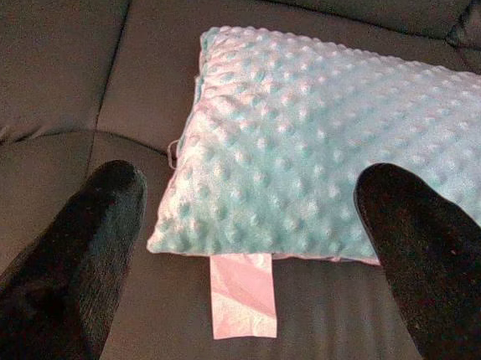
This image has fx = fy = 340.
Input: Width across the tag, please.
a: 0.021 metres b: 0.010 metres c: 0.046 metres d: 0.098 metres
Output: c
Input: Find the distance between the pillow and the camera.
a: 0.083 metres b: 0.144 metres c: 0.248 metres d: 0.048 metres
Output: c
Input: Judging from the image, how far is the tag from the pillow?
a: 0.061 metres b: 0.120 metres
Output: b
